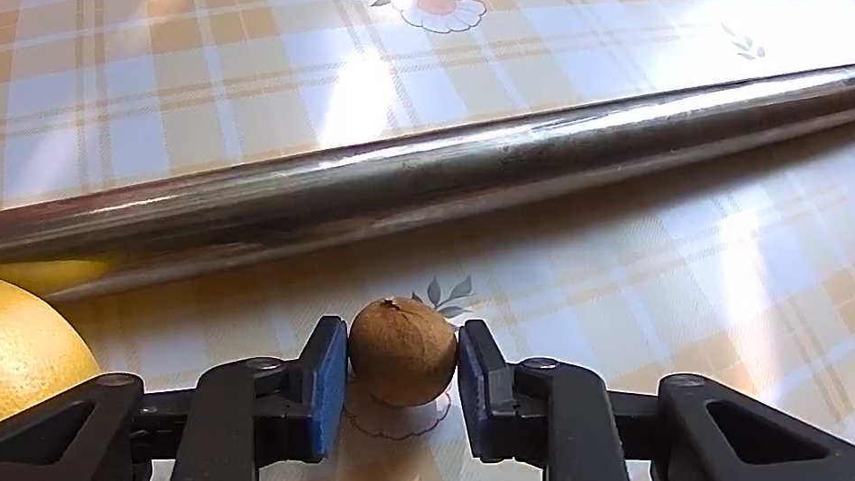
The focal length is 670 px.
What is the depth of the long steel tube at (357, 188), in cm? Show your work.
Actual span: about 2.5 cm
Edge pixels: (350, 147), (367, 237)
Span in pixels = sqrt((367 - 350)^2 + (237 - 147)^2) = 92 px
Distance = focal length * actual span / span in pixels = 670 * 2.5 / 92 = 18.2 cm
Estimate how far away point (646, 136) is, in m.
0.213
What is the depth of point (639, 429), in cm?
9.4
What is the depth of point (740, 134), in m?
0.232
